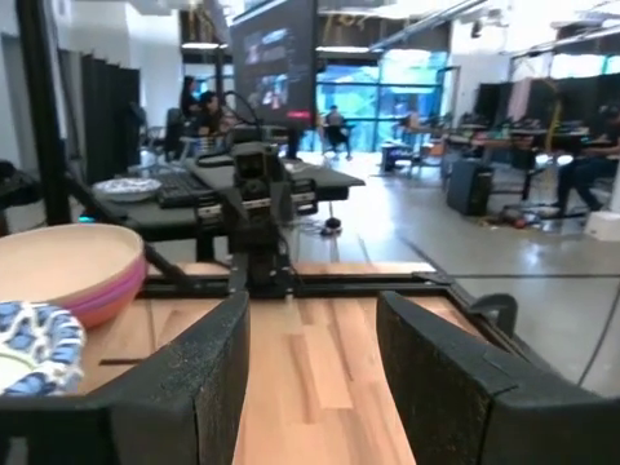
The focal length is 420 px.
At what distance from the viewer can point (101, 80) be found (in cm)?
482.6

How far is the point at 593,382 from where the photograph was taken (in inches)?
80.22

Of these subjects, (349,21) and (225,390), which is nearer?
(225,390)

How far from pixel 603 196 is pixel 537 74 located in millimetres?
1751

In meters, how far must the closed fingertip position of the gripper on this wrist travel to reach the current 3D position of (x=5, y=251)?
0.48

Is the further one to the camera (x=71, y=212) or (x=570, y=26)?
(x=570, y=26)

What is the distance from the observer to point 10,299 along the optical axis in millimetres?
415

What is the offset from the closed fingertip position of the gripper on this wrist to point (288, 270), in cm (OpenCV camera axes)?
(-4.6, 5.6, 71.5)

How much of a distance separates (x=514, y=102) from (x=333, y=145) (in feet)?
7.20

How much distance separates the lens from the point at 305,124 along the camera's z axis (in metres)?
1.15

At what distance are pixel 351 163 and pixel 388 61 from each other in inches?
56.72

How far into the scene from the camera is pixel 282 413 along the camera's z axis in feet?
1.66

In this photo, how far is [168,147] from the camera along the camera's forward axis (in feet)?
15.87

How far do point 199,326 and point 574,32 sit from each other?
6.49 meters

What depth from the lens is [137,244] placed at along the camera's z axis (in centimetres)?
45.1

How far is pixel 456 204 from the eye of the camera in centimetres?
496.1

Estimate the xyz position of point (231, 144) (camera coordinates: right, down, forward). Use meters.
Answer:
(-0.123, -0.139, 0.649)

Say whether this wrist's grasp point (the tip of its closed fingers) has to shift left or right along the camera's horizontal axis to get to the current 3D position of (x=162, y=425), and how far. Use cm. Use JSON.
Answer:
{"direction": "left", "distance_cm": 1.9}

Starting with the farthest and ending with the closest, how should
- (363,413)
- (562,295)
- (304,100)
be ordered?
(562,295) → (304,100) → (363,413)

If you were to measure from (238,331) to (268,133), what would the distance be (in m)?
0.61

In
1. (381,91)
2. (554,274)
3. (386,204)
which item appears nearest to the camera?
(554,274)

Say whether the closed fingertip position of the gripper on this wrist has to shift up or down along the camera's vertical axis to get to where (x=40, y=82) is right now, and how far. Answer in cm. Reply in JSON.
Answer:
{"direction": "up", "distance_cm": 26.0}

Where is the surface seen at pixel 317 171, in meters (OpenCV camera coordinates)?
(0.020, -0.201, 1.382)

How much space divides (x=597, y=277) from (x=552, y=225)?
1.41m

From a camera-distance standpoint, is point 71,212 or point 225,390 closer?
point 225,390

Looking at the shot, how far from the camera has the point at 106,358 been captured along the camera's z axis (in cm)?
58.4

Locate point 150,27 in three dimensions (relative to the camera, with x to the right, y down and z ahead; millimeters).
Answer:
(-2089, -2680, 5311)
